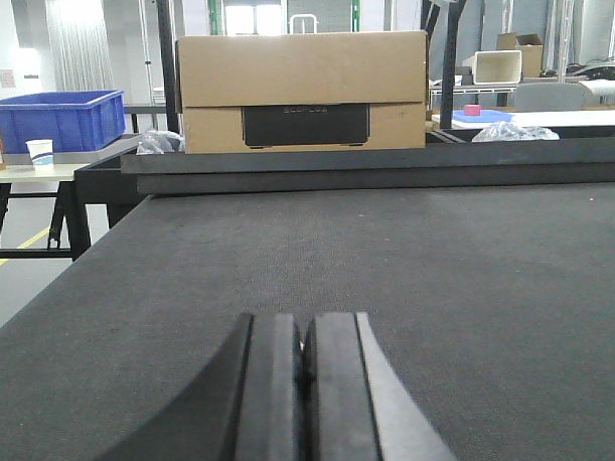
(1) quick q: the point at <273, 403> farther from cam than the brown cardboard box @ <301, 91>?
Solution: No.
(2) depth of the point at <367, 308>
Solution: Around 50.8 cm.
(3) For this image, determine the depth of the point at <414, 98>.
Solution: 103.3 cm or so.
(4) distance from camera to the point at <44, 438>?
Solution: 34.0 cm from the camera.
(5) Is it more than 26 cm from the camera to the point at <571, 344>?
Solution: Yes.
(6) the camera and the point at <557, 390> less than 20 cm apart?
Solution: No.
